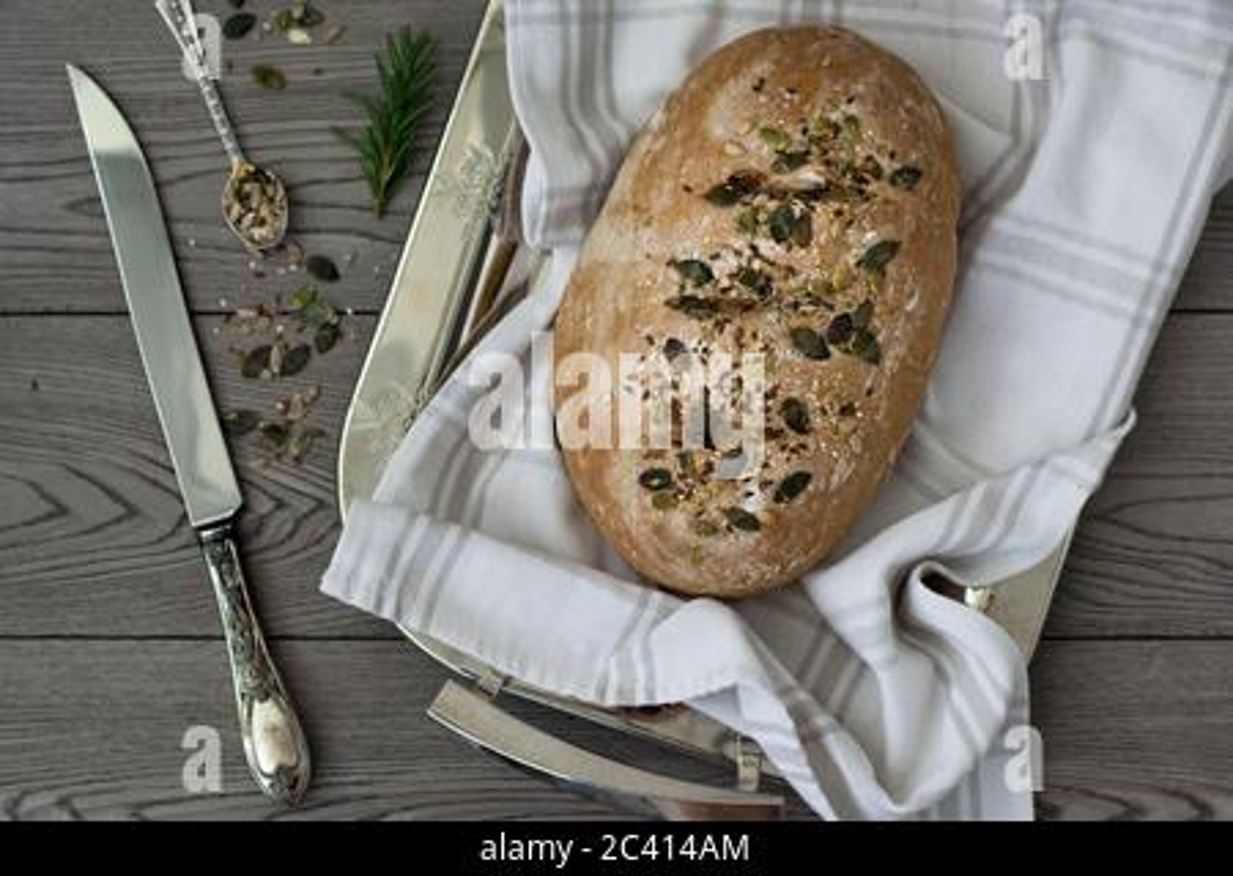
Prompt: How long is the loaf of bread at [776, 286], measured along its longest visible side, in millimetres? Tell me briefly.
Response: 238mm, roughly.

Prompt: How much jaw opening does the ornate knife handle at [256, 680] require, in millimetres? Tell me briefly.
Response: The ornate knife handle at [256, 680]: about 20mm.

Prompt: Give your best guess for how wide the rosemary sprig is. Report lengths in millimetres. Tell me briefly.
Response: Close to 34mm.

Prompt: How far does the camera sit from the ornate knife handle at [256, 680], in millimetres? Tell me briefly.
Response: It's 849mm away.

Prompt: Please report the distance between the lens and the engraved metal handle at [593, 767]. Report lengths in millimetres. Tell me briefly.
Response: Its depth is about 835mm.

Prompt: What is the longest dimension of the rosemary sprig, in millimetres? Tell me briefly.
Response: Somewhere around 84mm.

